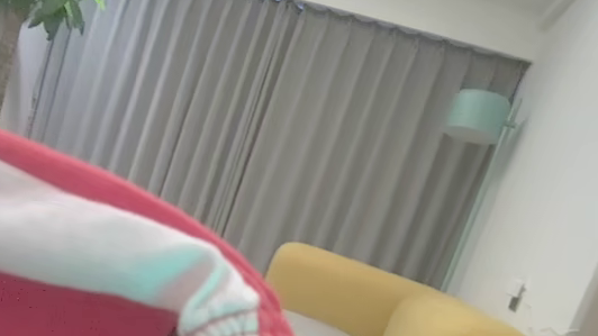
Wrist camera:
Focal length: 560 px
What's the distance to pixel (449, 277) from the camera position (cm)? 346.8 cm
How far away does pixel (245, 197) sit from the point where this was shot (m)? 3.678 m
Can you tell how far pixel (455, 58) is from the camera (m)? 3.737 m
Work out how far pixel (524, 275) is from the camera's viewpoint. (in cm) 215.7 cm
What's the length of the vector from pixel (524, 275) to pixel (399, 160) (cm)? 157.5 cm
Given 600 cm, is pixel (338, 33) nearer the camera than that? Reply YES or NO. YES
